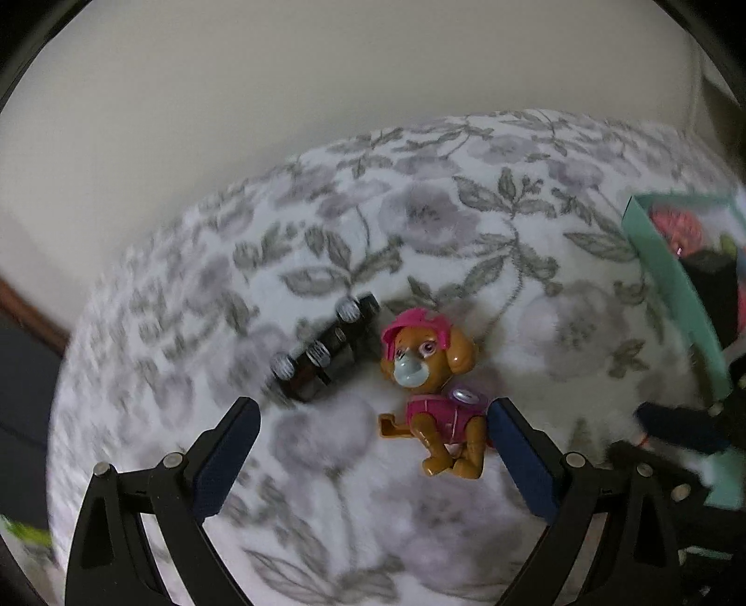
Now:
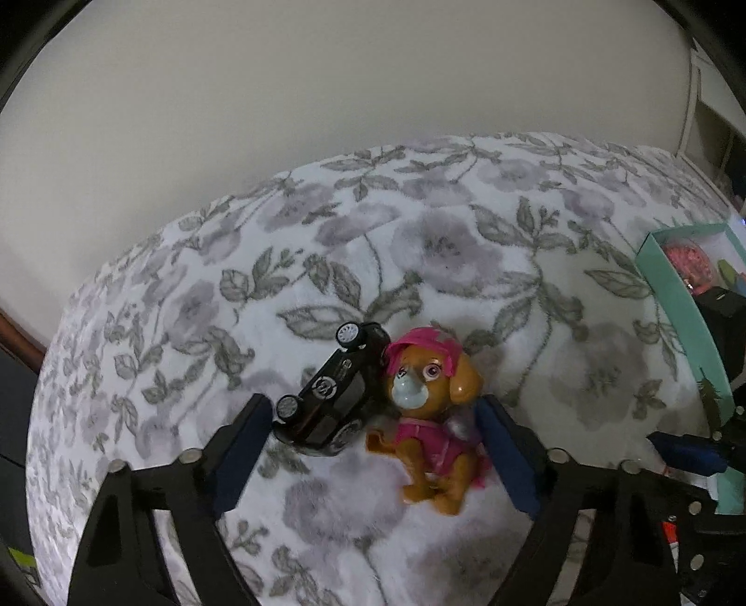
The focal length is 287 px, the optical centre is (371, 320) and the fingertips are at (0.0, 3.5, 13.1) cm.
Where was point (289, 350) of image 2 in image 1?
[287, 306]
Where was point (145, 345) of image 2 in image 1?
[167, 311]
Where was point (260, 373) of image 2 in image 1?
[262, 326]
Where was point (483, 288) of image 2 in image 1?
[458, 248]
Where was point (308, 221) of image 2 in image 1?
[311, 198]
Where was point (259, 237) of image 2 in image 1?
[269, 215]
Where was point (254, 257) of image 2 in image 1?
[263, 231]
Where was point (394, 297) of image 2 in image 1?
[378, 258]
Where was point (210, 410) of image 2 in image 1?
[219, 360]
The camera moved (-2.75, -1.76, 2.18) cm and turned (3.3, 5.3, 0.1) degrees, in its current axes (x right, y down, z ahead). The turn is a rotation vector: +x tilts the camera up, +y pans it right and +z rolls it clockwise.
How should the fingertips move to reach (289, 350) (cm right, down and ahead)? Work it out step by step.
Same point in image 1: (287, 306)
Lens distortion: small
With the camera's turn undone = (287, 306) rotated by (-3.3, -5.3, -0.1) degrees = (257, 323)
Shift in x = 257 - 289 = -32 px
Pixels from centre = 257 - 371 = -114 px
Depth = (focal length * move right - pixels from centre * move ahead) / shift = (287 * (-2.75) - (-114) * 2.18) / (-32) = (-789.25 - (-248.52)) / (-32) = -540.73 / (-32) = 16.9 cm
Right of the camera ~ -5.0 cm
Down from the camera ~ 1.9 cm
Offset = (right, down, depth) - fingertips = (-5.0, 1.9, 16.9) - (0.0, 3.5, 13.1) = (-5.0, -1.6, 3.8) cm
Would the fingertips close on that exact spot? no
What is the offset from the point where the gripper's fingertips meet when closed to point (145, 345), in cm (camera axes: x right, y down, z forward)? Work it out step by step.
Same point in image 1: (167, 311)
Lens distortion: too large to triangulate
Estimated depth ~ 20.2 cm
Right of the camera ~ -20.7 cm
Down from the camera ~ 2.3 cm
Offset = (right, down, depth) - fingertips = (-20.7, 2.3, 20.2) - (0.0, 3.5, 13.1) = (-20.7, -1.2, 7.1) cm
Would the fingertips close on that exact spot? no
